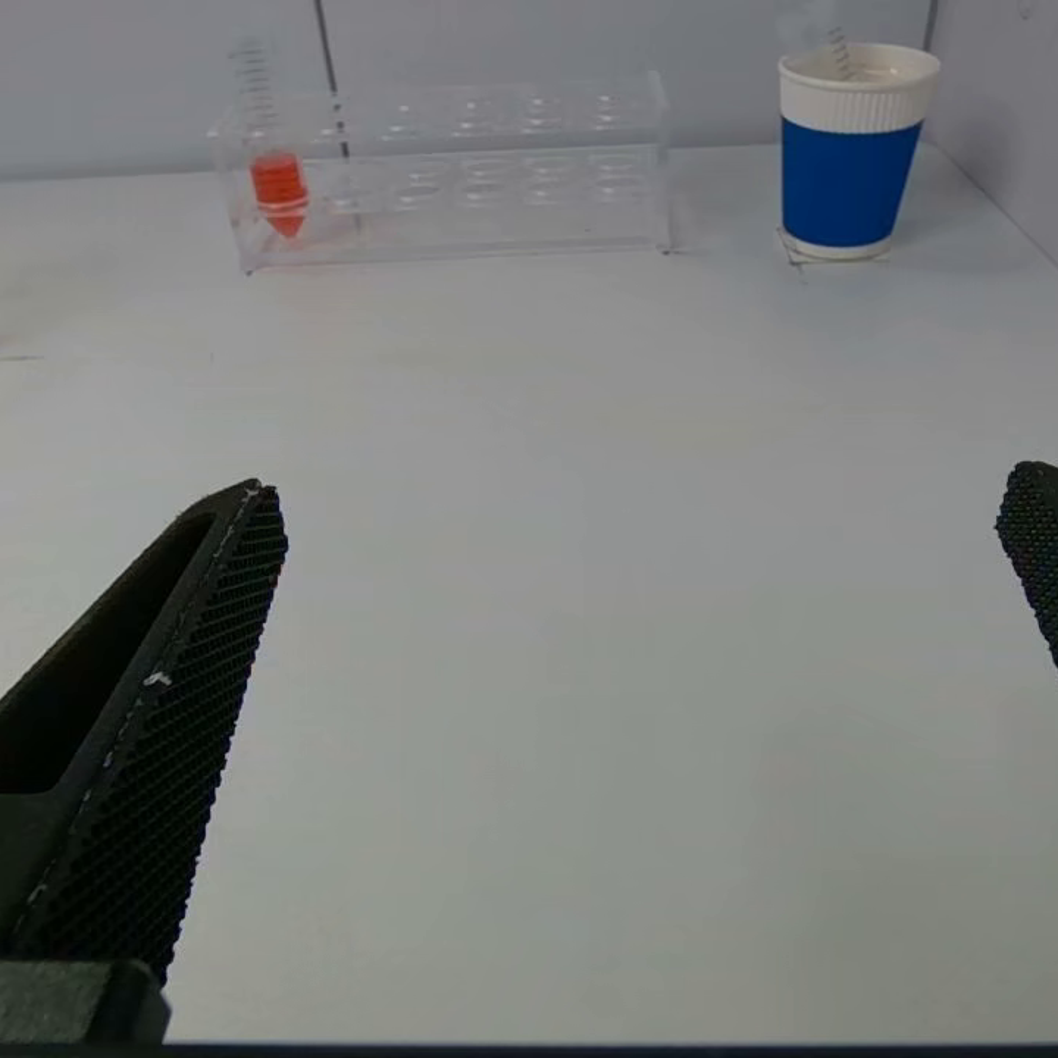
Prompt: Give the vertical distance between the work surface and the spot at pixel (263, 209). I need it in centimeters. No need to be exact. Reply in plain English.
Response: Relative to the work surface, the height of the spot at pixel (263, 209) is 3 centimeters.

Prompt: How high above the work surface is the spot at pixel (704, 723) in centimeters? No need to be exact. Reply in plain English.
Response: Relative to the work surface, the height of the spot at pixel (704, 723) is 0 centimeters.

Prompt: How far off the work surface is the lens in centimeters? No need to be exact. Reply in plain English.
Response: The camera is 22 centimeters above the work surface.

